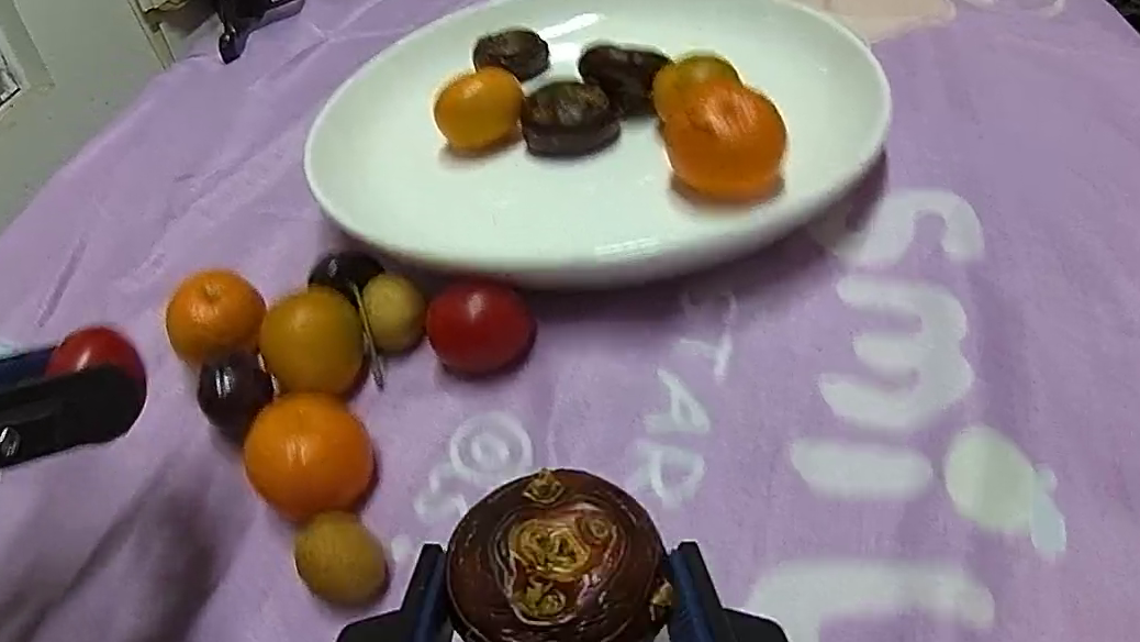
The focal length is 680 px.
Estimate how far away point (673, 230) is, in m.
0.237
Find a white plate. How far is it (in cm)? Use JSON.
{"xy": [602, 218], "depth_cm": 24.8}
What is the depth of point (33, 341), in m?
0.287
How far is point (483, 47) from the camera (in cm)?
31.9
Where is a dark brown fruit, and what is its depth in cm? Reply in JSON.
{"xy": [559, 589], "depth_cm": 10.5}
